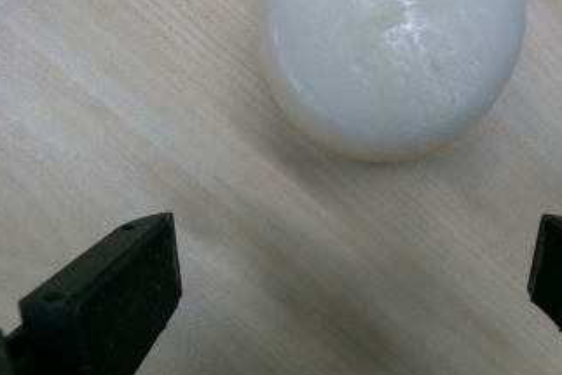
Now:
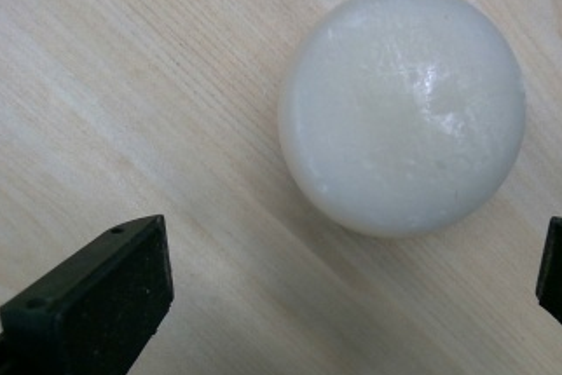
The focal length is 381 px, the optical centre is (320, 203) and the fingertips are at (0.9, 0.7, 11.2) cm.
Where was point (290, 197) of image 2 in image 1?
[278, 135]
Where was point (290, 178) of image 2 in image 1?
[277, 113]
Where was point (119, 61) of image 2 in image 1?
out of view
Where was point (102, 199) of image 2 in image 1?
[79, 148]
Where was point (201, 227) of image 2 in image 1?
[187, 173]
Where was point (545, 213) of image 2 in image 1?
[552, 138]
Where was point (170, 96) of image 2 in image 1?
[143, 34]
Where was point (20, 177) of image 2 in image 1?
out of view
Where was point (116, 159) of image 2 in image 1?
[91, 105]
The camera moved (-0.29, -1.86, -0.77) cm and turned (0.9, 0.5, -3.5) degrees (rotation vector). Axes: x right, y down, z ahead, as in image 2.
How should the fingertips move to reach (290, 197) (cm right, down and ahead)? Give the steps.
In image 1: (278, 135)
Lens distortion: small
Without the rotation = (278, 135) rotated by (-0.9, -0.5, 3.5) degrees = (279, 139)
Parallax in y = 139 - 197 = -58 px
Pixels from centre = 139 - 203 = -64 px
Depth = (focal length × move down - pixels from centre × move ahead) / parallax = (381 × (-1.86) - (-64) × (-0.77)) / (-58) = (-708.66 - 49.28) / (-58) = -757.94 / (-58) = 13.1 cm
Right of the camera = (x - centre x) × depth / focal length = (290 - 320) × 13.1 / 381 = -1.0 cm
Down from the camera = (y - centre y) × depth / focal length = (197 - 203) × 13.1 / 381 = -0.2 cm
From the fingertips = (right, down, depth) - fingertips = (-1.0, -0.2, 13.1) - (0.9, 0.7, 11.2) = (-1.9, -0.9, 1.9) cm
Between the fingers? no
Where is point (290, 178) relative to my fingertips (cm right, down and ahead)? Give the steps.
In image 1: (277, 113)
Lens distortion: small
Without the rotation = (277, 113) rotated by (-0.9, -0.5, 3.5) degrees = (279, 117)
Parallax in y = 117 - 178 = -61 px
Pixels from centre = 117 - 203 = -86 px
Depth = (focal length × move down - pixels from centre × move ahead) / parallax = (381 × (-1.86) - (-86) × (-0.77)) / (-61) = (-708.66 - 66.22) / (-61) = -774.88 / (-61) = 12.7 cm
Right of the camera = (x - centre x) × depth / focal length = (290 - 320) × 12.7 / 381 = -1.0 cm
Down from the camera = (y - centre y) × depth / focal length = (178 - 203) × 12.7 / 381 = -0.8 cm
From the fingertips = (right, down, depth) - fingertips = (-1.0, -0.8, 12.7) - (0.9, 0.7, 11.2) = (-1.9, -1.5, 1.5) cm
Between the fingers? no
